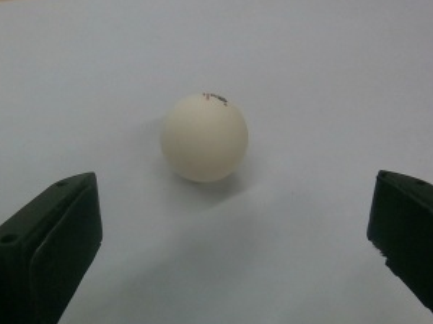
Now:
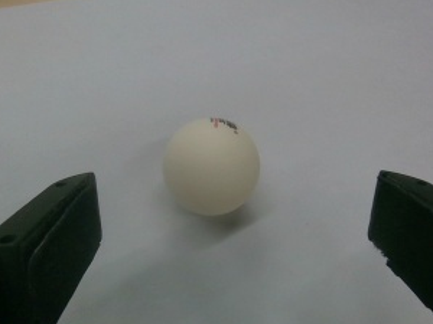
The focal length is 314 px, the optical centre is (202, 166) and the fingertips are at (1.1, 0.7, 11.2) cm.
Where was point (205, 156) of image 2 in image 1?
[198, 126]
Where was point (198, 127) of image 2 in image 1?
[191, 100]
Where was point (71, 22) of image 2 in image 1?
[72, 15]
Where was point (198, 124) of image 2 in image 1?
[191, 98]
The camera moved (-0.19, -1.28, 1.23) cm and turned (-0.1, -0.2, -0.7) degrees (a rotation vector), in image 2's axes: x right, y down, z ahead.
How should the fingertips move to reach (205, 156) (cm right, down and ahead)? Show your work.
Same point in image 1: (198, 126)
Lens distortion: small
Without the rotation = (198, 126) rotated by (0.1, 0.2, 0.7) degrees = (200, 125)
Parallax in y = 125 - 156 = -31 px
Pixels from centre = 125 - 166 = -41 px
Depth = (focal length × move down - pixels from centre × move ahead) / parallax = (314 × (-1.28) - (-41) × 1.23) / (-31) = (-401.92 - (-50.43)) / (-31) = -351.49 / (-31) = 11.3 cm
Right of the camera = (x - centre x) × depth / focal length = (205 - 202) × 11.3 / 314 = 0.1 cm
Down from the camera = (y - centre y) × depth / focal length = (156 - 166) × 11.3 / 314 = -0.4 cm
Offset = (right, down, depth) - fingertips = (0.1, -0.4, 11.3) - (1.1, 0.7, 11.2) = (-1.0, -1.1, 0.1) cm
Between the fingers? yes
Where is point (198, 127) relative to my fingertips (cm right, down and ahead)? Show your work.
Same point in image 1: (191, 100)
Lens distortion: small
Without the rotation = (191, 100) rotated by (0.1, 0.2, 0.7) degrees = (193, 99)
Parallax in y = 99 - 127 = -28 px
Pixels from centre = 99 - 166 = -67 px
Depth = (focal length × move down - pixels from centre × move ahead) / parallax = (314 × (-1.28) - (-67) × 1.23) / (-28) = (-401.92 - (-82.41)) / (-28) = -319.51 / (-28) = 11.4 cm
Right of the camera = (x - centre x) × depth / focal length = (198 - 202) × 11.4 / 314 = -0.1 cm
Down from the camera = (y - centre y) × depth / focal length = (127 - 166) × 11.4 / 314 = -1.4 cm
Offset = (right, down, depth) - fingertips = (-0.1, -1.4, 11.4) - (1.1, 0.7, 11.2) = (-1.2, -2.1, 0.2) cm
Between the fingers? no
